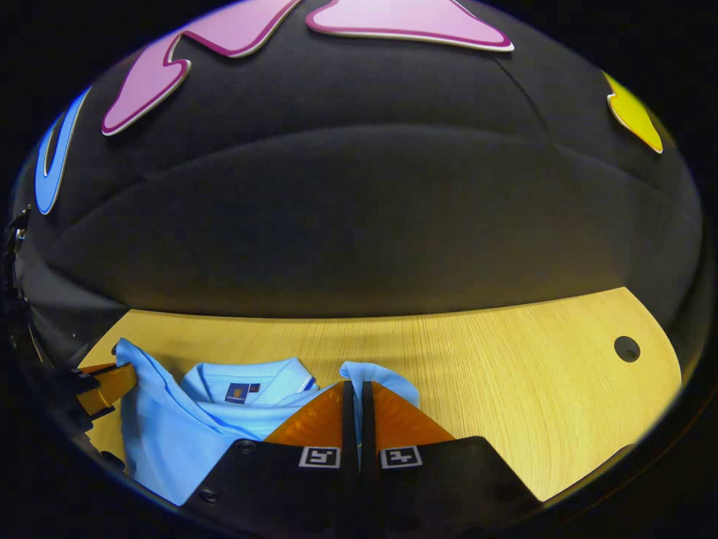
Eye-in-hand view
[request] i need the depth for the spot at 423,200
[reply] ~175 mm
[request] i need the depth for the spot at 296,352
[reply] ~257 mm
[request] i need the depth for the spot at 357,141
[reply] ~144 mm
[request] i need the depth for the spot at 298,264
[reply] ~230 mm
[request] i need the depth for the spot at 377,315
[reply] ~287 mm
[request] i need the depth for the spot at 506,242
[reply] ~195 mm
[request] For this image, determine the depth of the spot at 345,141.
[reply] ~145 mm
